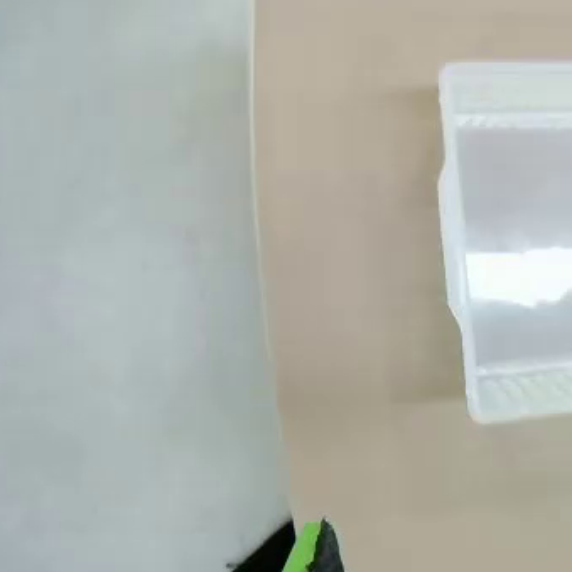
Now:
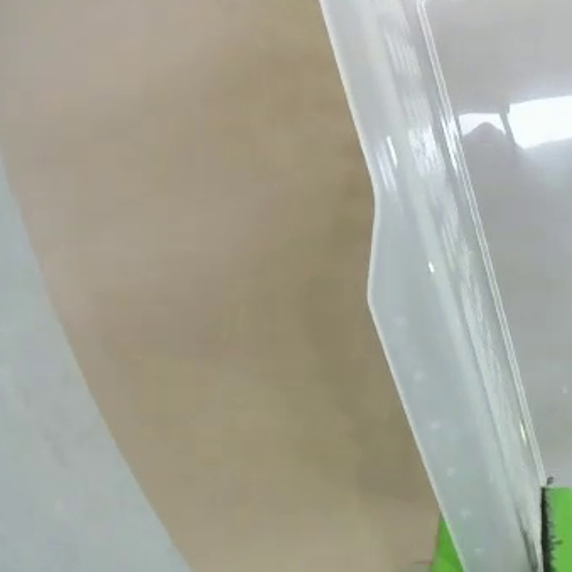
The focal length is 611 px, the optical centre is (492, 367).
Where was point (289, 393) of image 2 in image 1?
[362, 269]
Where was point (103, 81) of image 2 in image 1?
[318, 116]
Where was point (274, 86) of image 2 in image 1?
[390, 140]
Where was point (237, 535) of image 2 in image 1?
[308, 344]
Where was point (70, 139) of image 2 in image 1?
[294, 134]
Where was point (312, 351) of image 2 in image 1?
[378, 251]
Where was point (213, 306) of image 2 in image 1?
[340, 221]
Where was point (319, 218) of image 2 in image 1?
[396, 195]
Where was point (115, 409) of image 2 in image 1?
[270, 261]
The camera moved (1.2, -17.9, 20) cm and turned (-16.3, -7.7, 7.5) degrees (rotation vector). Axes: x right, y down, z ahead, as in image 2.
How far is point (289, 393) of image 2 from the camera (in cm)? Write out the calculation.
Same point in image 1: (362, 269)
Lens distortion: too large to triangulate
Depth ≈ 18.2 cm
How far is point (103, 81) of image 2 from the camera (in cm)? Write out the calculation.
Same point in image 1: (318, 116)
Lens distortion: too large to triangulate
Depth ≈ 13.6 cm
